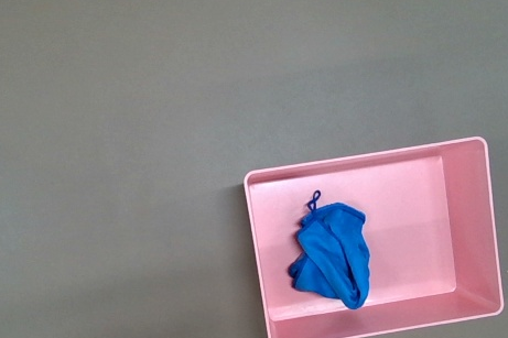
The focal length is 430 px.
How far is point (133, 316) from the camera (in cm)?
65.4
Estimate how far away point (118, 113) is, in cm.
62.7
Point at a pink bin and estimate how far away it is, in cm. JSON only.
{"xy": [471, 232], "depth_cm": 60.3}
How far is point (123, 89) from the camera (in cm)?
62.4
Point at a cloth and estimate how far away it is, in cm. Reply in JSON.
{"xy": [331, 254], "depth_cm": 61.1}
